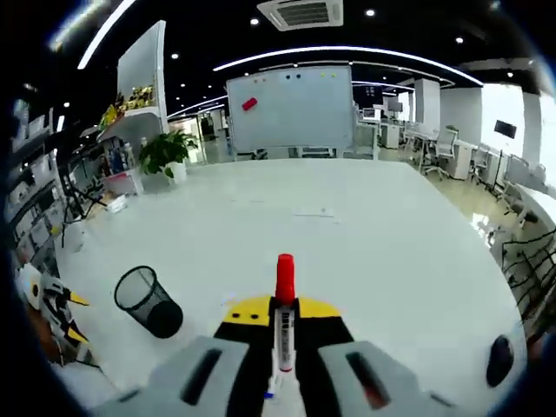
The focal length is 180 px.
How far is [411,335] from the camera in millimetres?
170

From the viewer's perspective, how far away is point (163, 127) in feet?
3.108

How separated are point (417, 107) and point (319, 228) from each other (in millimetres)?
6608

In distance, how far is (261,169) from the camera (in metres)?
0.884

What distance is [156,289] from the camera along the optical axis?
0.186 meters

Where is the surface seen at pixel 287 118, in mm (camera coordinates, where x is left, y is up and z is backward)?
(-2, 616, -1139)

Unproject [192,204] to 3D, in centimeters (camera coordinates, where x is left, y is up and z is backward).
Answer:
(35.4, 1.6, -61.5)

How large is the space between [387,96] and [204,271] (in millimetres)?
7464

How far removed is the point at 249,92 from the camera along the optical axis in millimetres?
1087

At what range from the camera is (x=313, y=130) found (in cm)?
114.5

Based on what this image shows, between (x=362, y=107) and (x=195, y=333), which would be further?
(x=362, y=107)

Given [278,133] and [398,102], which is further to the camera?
[398,102]

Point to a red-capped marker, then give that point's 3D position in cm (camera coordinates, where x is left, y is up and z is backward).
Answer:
(283,299), at (0.3, -5.9, -11.0)

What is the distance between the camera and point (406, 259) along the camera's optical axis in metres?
0.301

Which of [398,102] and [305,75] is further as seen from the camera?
[398,102]

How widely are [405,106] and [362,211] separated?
23.041ft

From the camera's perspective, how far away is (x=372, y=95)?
235.4 centimetres

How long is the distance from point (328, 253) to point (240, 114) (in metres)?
1.221
